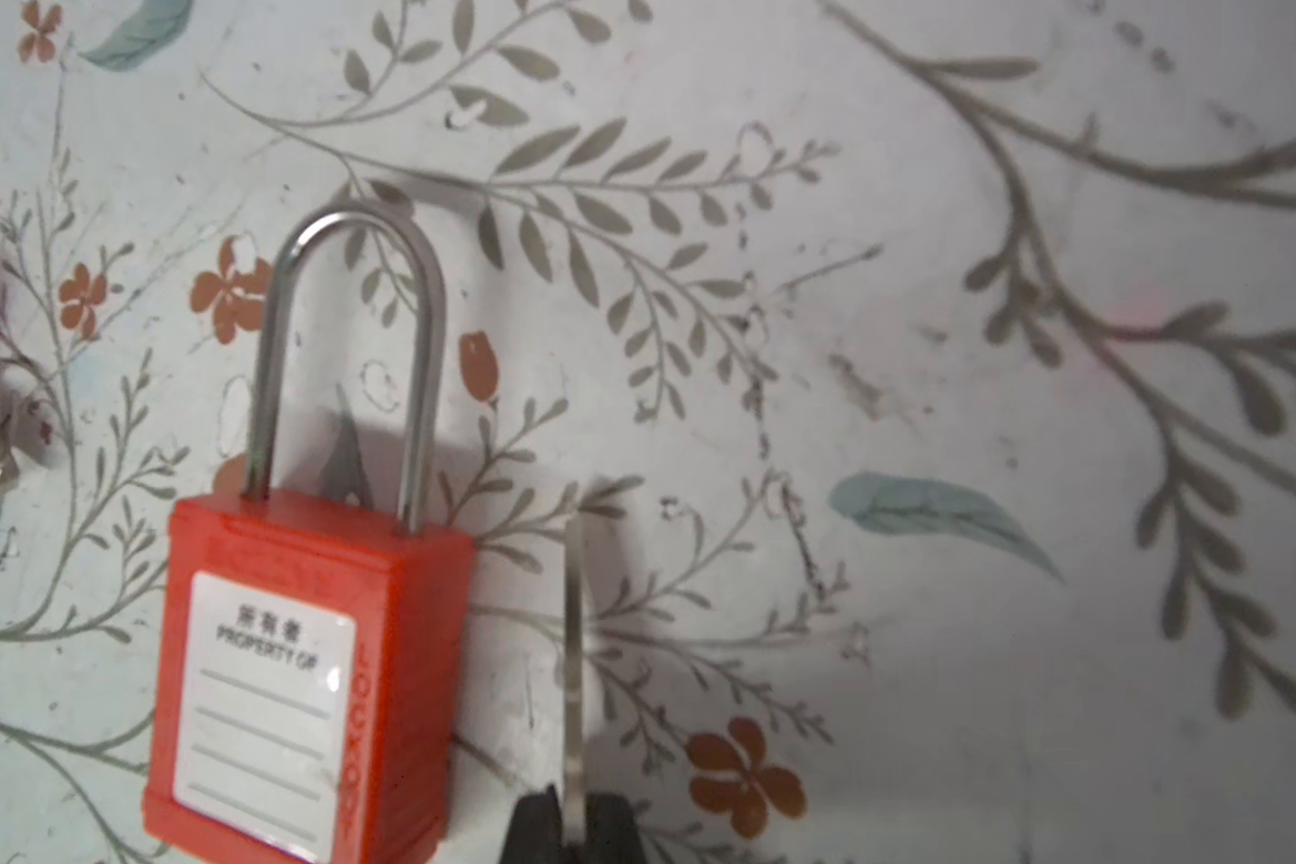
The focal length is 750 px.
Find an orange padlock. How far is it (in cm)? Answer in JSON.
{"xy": [313, 616], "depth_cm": 9.5}
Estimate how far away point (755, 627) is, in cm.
9.5
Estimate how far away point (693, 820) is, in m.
0.098
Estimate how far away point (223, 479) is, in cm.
12.6
